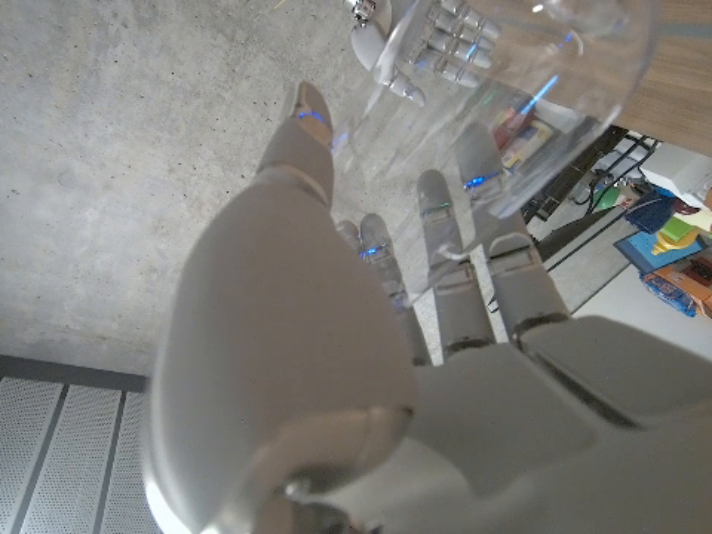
- nearest to cam (point <706, 279>|point <613, 190>): point <613, 190>
- point <233, 135> depth estimate (mm): 936
- point <51, 266> observed depth (mm): 926
- camera-to-point <155, 98> distance (mm): 820
- distance from point <155, 98> to point <706, 279> (mm): 2133
- depth reading for point <92, 249> (mm): 948
- point <257, 83> camera range (mm): 893
